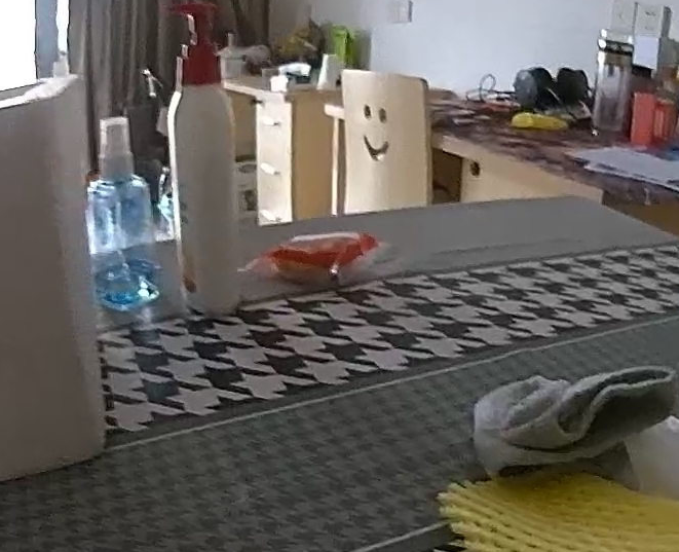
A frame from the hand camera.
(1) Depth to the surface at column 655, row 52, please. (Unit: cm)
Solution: It's about 121 centimeters away.
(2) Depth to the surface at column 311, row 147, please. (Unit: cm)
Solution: It's about 193 centimeters away.
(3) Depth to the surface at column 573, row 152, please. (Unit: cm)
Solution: It's about 101 centimeters away.
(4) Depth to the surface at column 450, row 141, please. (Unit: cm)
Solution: It's about 110 centimeters away.
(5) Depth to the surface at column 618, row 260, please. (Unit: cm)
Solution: It's about 52 centimeters away.
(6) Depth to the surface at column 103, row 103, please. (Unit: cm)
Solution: It's about 338 centimeters away.
